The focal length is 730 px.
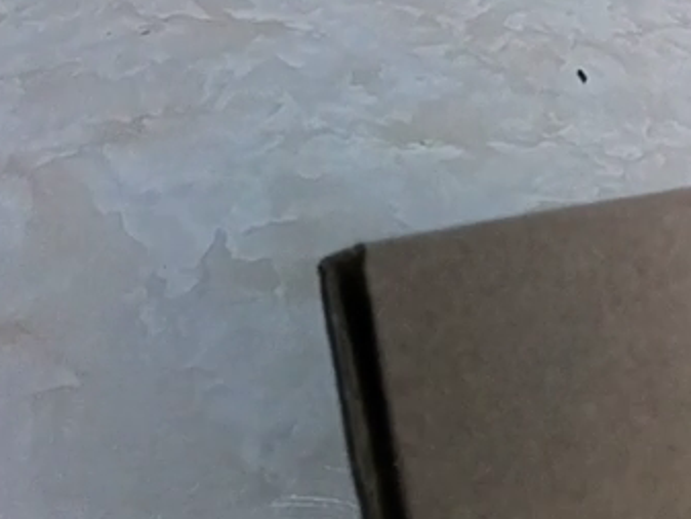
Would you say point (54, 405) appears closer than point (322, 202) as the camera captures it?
Yes

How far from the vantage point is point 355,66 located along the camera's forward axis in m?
0.228

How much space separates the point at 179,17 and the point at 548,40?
0.132m

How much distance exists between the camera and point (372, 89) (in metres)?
0.221

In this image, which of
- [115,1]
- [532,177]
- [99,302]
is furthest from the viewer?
[115,1]

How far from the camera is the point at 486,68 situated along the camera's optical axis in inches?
8.93

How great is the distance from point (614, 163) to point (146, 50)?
6.25 inches

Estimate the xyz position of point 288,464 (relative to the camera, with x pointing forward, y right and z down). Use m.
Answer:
(0.147, -0.013, 0.043)

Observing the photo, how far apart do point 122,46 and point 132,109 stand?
0.125 feet

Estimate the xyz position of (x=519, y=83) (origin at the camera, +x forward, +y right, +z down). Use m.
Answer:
(0.222, 0.054, -0.057)

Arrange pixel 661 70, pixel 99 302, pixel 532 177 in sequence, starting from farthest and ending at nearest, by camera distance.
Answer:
1. pixel 661 70
2. pixel 532 177
3. pixel 99 302

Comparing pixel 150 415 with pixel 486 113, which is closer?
pixel 150 415

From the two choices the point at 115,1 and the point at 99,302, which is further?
the point at 115,1

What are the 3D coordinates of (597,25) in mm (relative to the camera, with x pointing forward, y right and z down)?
(244, 90, -87)

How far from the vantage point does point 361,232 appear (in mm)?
185

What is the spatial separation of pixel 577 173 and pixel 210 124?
4.27 inches

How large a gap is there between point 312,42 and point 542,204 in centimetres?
10.0

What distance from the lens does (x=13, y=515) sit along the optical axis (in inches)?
5.56

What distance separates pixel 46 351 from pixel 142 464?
0.041 meters

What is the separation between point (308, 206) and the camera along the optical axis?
19.1 centimetres

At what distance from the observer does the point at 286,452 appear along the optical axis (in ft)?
0.490

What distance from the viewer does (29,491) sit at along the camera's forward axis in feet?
0.475

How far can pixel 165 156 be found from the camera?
20.6cm
